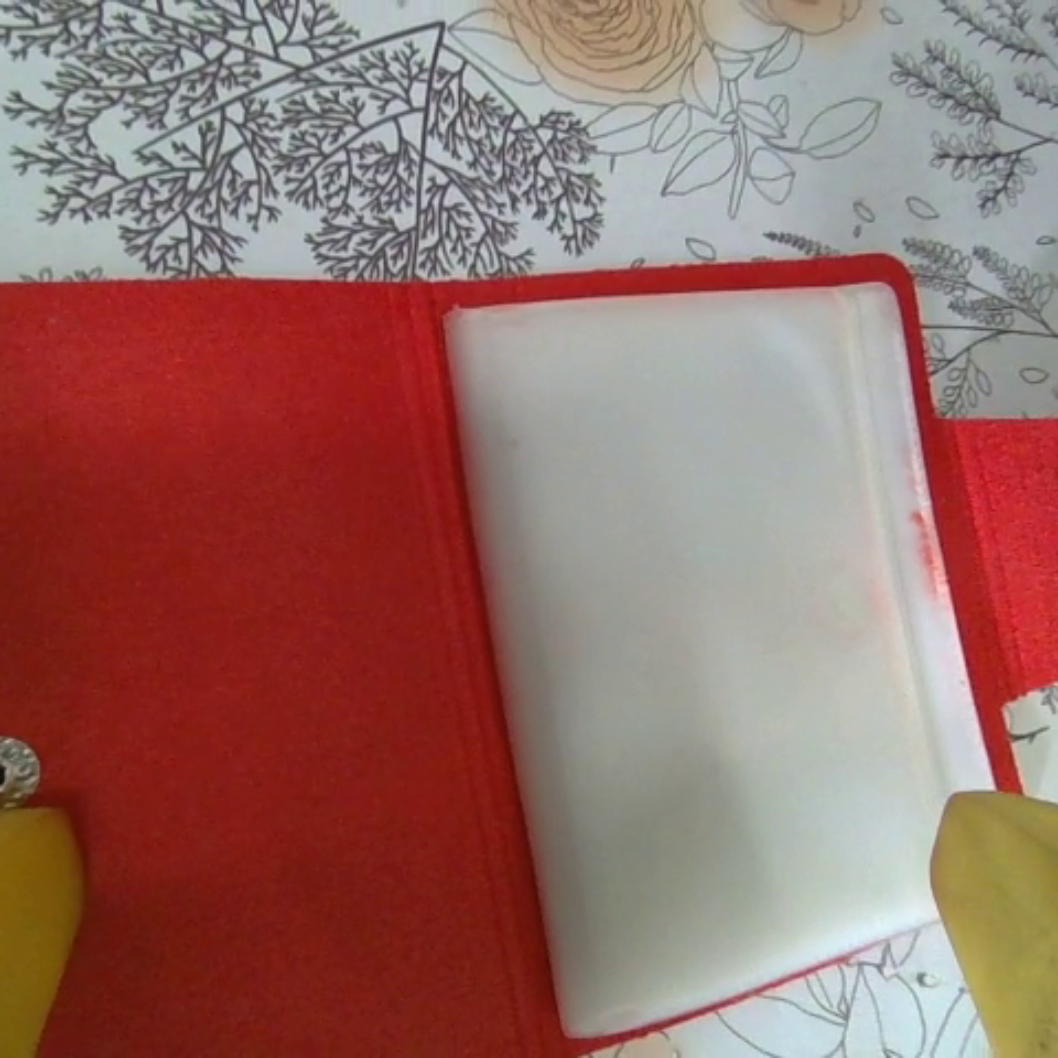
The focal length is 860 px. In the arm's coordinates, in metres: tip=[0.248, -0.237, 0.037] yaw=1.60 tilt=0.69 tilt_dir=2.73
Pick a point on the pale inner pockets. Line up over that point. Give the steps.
Pale inner pockets: at (702, 640)
Spot straight below the gripper: (451, 814)
Offset right in the picture ≈ 0.040 m
Offset up in the picture ≈ 0.023 m
Picture right, in the arm's axes = (cos(yaw), sin(yaw)) = (cos(1.60), sin(1.60)) = (-0.029, 1.000)
Picture up, in the arm's axes = (-sin(yaw), cos(yaw)) = (-1.000, -0.029)
Move = offset right * picture right + offset up * picture up = 0.040 * (-0.029, 1.000) + 0.023 * (-1.000, -0.029) = (-0.024, 0.039) m
Target = tip + move = (0.248, -0.237) + (-0.024, 0.039) = (0.224, -0.198) m
Distance to move = sqrt((-0.024)^2 + 0.039^2) = 0.046 m
Lined up already (within 0.02 m)? 0.046 >= 0.02, so no
